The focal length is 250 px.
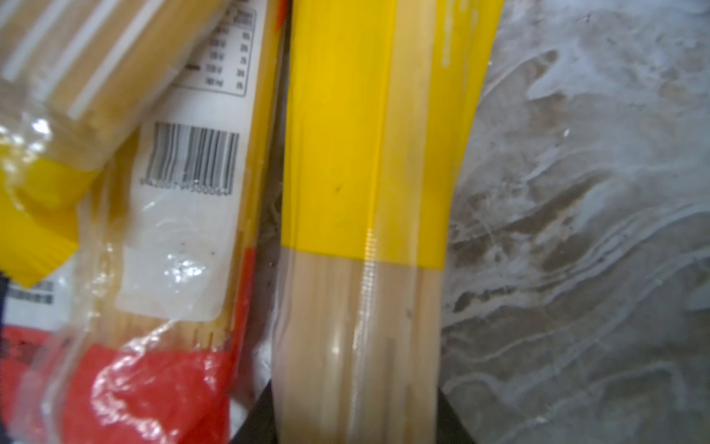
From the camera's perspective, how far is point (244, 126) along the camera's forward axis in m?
0.08

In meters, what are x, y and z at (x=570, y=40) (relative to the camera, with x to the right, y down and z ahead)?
(0.089, -0.068, 0.100)

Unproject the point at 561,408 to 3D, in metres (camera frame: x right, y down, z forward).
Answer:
(0.080, 0.066, 0.093)

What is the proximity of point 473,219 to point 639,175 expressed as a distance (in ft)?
0.21

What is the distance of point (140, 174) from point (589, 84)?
6.47 inches

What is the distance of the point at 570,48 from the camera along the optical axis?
0.327 feet

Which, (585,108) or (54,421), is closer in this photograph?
(54,421)

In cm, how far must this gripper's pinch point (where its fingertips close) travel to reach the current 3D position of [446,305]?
4.4

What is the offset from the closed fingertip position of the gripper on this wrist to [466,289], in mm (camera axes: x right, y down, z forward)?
(47, -25, 4)

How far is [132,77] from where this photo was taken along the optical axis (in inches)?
2.46

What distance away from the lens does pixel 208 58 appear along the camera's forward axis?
0.246ft

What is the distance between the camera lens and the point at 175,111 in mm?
75

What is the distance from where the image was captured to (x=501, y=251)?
9.8 centimetres

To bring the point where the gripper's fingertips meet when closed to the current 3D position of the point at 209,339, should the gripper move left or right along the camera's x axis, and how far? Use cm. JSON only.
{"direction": "left", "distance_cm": 4.5}

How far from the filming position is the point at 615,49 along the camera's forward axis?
98 millimetres

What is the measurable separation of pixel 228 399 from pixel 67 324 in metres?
0.06

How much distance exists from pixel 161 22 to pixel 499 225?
0.12m

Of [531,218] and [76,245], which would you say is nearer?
[76,245]

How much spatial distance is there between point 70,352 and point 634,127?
0.21 metres

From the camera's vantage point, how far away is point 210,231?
82mm

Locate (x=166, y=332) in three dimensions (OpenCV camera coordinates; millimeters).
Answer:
(-58, 33, 78)

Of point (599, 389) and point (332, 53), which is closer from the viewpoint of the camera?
point (332, 53)

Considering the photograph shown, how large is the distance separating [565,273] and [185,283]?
13.7 centimetres

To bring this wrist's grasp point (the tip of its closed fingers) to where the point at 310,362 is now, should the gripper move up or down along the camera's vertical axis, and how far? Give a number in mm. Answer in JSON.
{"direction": "up", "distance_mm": 19}

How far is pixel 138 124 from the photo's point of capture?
7.2 centimetres
